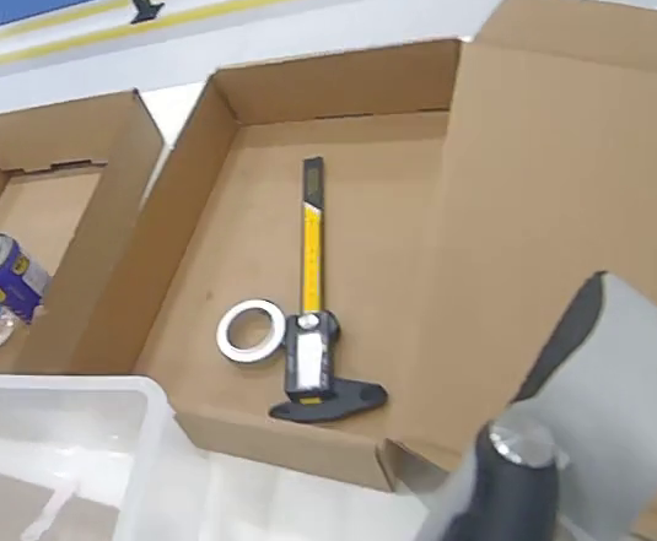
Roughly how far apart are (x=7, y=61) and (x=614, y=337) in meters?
3.466

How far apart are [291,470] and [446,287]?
0.142 meters

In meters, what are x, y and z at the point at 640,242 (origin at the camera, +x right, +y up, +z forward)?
(0.171, 0.015, 0.362)

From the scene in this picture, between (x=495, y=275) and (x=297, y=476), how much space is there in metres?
0.162

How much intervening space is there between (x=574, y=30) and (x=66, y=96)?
2.480 metres

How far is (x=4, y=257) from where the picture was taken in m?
0.399

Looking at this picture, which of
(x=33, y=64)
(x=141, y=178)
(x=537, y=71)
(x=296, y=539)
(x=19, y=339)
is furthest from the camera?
(x=33, y=64)

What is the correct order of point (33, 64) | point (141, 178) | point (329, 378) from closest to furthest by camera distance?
point (329, 378) → point (141, 178) → point (33, 64)

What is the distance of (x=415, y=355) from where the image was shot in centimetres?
31.4

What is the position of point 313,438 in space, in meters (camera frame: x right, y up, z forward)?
(-0.007, -0.085, 0.300)

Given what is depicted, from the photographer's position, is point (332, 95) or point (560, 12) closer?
point (560, 12)

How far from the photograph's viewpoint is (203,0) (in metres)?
2.605

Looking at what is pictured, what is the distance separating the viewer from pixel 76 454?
39.2 centimetres

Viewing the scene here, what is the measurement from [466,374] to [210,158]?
0.317 m

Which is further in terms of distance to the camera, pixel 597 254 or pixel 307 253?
pixel 307 253

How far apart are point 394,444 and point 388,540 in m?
0.062

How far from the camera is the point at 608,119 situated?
16.42 inches

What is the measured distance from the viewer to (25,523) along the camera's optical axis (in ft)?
1.209

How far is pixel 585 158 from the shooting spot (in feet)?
1.300

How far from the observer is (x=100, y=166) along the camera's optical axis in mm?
596

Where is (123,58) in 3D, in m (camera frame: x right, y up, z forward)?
(-0.898, 0.953, 2.513)

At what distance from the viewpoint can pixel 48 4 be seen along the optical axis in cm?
277.9

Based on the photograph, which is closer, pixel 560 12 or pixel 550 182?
pixel 550 182
